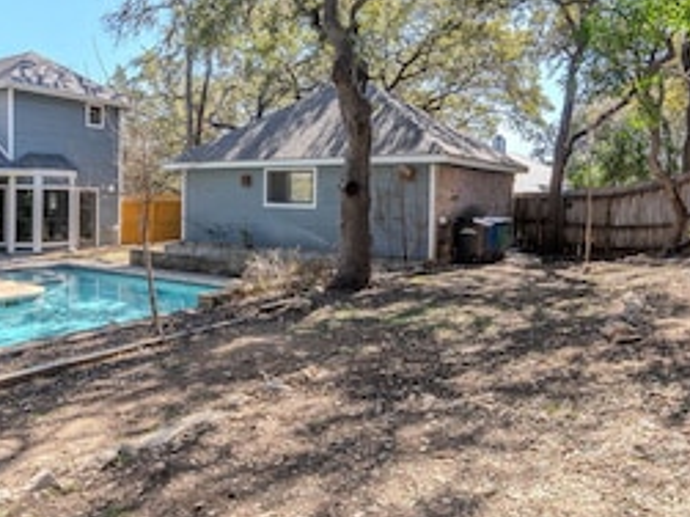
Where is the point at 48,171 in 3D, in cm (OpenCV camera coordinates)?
(-850, -247, 1782)

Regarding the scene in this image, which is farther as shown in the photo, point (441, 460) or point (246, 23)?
point (246, 23)

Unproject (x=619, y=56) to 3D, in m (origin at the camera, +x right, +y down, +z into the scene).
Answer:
(4.06, -3.16, 11.08)

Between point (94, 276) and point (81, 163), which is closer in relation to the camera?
point (94, 276)

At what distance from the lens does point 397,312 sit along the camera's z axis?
866 centimetres

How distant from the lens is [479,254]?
50.2 ft

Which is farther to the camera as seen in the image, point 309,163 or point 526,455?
point 309,163

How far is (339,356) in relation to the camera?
6.31m

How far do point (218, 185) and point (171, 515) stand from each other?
15108 millimetres

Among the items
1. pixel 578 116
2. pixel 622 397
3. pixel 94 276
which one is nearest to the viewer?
pixel 622 397

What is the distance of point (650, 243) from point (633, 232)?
1.43 ft

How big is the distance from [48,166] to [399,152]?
9.99 m

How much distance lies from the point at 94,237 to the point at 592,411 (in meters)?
18.3

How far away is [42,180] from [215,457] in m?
16.6

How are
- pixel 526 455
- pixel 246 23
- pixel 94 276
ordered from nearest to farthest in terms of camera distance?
1. pixel 526 455
2. pixel 246 23
3. pixel 94 276

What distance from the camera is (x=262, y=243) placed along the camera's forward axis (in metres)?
17.1

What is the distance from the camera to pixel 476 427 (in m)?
4.29

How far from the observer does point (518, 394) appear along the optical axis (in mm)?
4954

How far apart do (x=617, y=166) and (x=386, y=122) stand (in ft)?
28.2

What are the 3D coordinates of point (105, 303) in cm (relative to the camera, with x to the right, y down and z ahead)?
(-486, 89, 1294)

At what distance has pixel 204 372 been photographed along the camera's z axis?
5.96m

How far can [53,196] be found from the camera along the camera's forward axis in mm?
18583

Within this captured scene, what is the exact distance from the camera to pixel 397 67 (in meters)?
22.8
